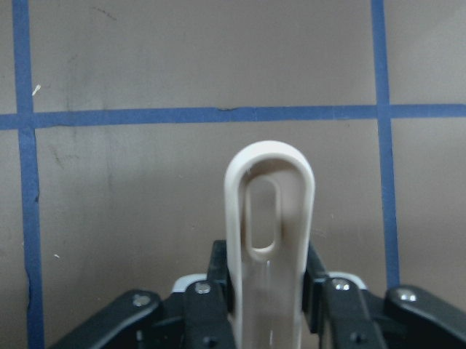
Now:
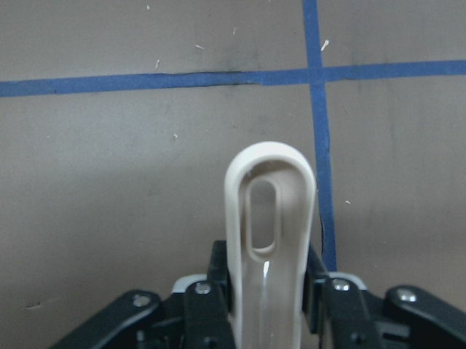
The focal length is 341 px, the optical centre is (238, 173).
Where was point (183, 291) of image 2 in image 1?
on the gripper
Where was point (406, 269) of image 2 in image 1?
hidden
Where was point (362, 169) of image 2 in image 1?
[76, 220]
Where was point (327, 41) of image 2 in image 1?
[38, 86]
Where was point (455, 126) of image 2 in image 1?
[181, 175]
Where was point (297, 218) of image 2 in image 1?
moved
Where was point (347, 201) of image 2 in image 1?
[58, 255]
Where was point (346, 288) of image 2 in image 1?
on the gripper
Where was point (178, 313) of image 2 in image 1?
on the gripper
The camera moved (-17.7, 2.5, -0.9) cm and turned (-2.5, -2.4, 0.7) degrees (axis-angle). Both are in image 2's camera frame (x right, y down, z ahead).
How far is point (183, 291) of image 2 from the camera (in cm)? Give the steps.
Same point in image 1: it moves with the camera, so can't triangulate
Depth ~ 11.1 cm
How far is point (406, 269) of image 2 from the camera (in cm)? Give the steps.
Same point in image 1: hidden, so can't triangulate
Depth ~ 23.2 cm
